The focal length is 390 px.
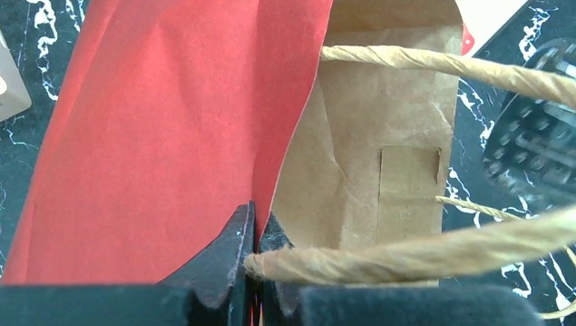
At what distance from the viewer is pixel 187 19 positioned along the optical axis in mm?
177

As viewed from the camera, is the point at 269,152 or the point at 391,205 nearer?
the point at 269,152

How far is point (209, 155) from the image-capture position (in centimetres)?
16.3

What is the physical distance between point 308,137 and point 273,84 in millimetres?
152

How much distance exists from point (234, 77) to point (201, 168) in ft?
0.133

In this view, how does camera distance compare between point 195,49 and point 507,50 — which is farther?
point 507,50

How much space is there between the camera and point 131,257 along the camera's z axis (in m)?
0.169

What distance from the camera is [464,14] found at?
428 millimetres

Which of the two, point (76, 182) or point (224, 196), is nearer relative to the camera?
point (224, 196)

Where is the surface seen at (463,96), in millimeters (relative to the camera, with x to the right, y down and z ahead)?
(179, -68, 414)

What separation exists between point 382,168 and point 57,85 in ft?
1.091

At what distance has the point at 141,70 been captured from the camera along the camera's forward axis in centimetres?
18.0

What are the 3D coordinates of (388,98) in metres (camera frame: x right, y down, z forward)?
(0.070, -0.045, 0.280)

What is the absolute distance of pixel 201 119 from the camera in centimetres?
16.7

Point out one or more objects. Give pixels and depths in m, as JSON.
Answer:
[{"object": "red glossy paper bag", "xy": [174, 110], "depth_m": 0.172}]

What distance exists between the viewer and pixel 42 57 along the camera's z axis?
39.3 cm

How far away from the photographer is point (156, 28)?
0.600ft

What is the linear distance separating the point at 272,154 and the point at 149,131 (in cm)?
6.9
